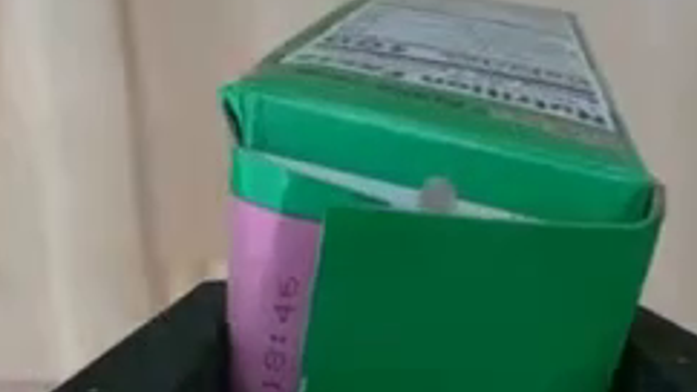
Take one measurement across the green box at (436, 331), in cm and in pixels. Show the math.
Actual size ~ 3.5 cm
Opposite edges: (233, 323), (622, 339)
Apparent size = sqrt((622 - 233)**2 + (339 - 323)**2) = 389 px
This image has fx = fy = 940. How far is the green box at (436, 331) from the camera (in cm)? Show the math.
Distance from the camera = focal length * actual size / apparent size = 940 * 3.5 / 389 = 8.5 cm
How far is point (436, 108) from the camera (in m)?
0.09
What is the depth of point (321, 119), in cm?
8.1
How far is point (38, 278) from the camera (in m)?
0.35
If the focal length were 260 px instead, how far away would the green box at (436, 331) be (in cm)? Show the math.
Distance from the camera = focal length * actual size / apparent size = 260 * 3.5 / 389 = 2.3 cm
